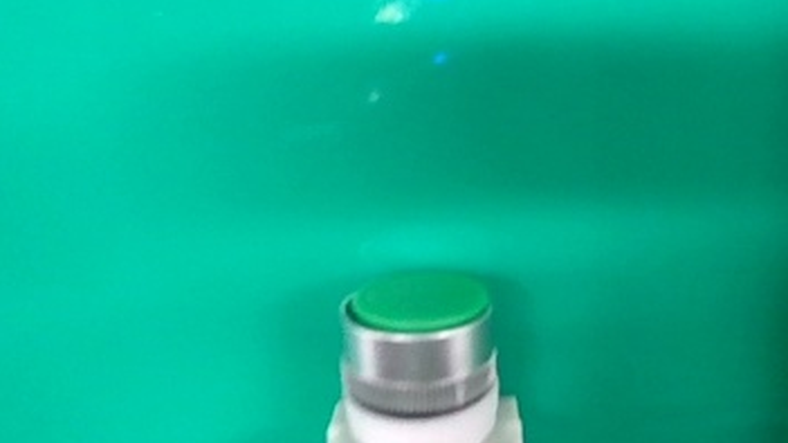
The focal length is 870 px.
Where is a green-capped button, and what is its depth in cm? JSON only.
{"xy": [411, 302], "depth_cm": 15.3}
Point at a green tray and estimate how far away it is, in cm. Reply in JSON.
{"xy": [697, 37], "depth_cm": 14.9}
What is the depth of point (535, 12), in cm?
14.7
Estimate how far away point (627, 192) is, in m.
0.159
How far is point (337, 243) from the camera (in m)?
0.162
